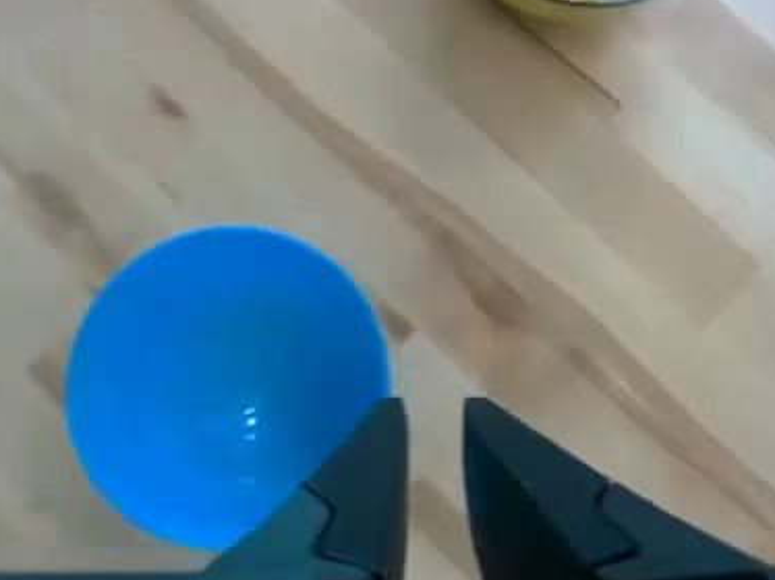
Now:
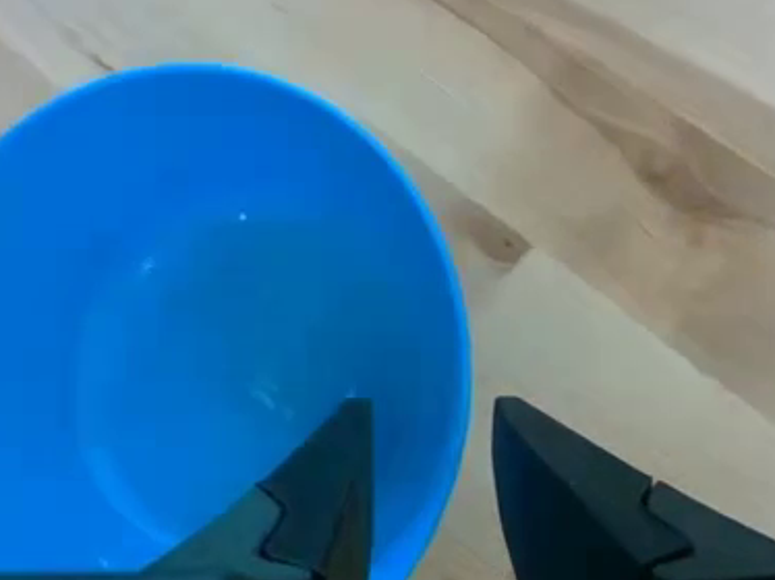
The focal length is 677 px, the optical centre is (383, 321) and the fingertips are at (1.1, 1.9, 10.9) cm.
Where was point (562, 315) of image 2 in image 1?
[429, 368]
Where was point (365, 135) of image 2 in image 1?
[337, 269]
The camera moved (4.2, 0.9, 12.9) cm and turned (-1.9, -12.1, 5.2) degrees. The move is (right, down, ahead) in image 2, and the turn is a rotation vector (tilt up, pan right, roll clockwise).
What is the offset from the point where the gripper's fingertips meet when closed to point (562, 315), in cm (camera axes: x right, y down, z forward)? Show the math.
Match in image 1: (429, 368)
Lens distortion: small, but the shift is too small to rely on once the turn is undone
Depth by eye ≈ 15.6 cm
Right of the camera = (x - centre x) · depth / focal length = (562 - 383) · 15.6 / 677 = 4.1 cm
Down from the camera = (y - centre y) · depth / focal length = (315 - 321) · 15.6 / 677 = -0.1 cm
Offset = (right, down, depth) - fingertips = (4.1, -0.1, 15.6) - (1.1, 1.9, 10.9) = (3.0, -2.0, 4.7) cm
Between the fingers? no
